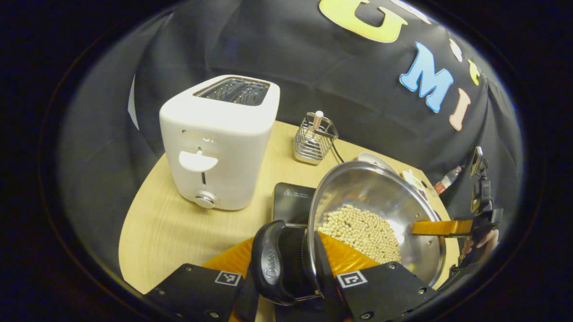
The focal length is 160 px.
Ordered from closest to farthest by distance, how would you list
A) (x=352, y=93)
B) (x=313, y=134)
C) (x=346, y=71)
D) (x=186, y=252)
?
(x=186, y=252) < (x=313, y=134) < (x=346, y=71) < (x=352, y=93)

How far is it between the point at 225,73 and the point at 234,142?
41.4cm

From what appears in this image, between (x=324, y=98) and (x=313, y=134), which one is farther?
(x=324, y=98)

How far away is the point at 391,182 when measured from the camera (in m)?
0.235

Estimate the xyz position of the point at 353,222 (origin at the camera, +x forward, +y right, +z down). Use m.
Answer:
(0.213, 0.105, 0.109)

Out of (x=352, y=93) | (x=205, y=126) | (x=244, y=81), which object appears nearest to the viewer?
(x=205, y=126)

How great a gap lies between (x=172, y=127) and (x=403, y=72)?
0.700 m

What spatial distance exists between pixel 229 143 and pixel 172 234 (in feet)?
0.609

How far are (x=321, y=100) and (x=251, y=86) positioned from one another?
301 mm

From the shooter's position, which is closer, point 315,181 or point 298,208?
point 298,208

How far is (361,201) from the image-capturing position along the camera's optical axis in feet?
0.795

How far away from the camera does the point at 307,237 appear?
108 mm

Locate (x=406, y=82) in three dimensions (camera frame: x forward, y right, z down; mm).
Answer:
(402, 468, -362)

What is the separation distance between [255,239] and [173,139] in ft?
0.423

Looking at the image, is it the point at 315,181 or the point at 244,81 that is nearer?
the point at 244,81

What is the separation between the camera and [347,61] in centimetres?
37.4

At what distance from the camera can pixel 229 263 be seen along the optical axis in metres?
0.081

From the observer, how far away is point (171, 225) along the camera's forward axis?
0.170 metres

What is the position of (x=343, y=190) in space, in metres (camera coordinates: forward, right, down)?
(0.228, 0.090, 0.052)

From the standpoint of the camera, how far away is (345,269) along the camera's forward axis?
2.85 inches

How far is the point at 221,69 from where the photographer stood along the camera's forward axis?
373mm

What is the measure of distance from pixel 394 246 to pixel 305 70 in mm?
553

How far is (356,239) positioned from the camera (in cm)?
18.6
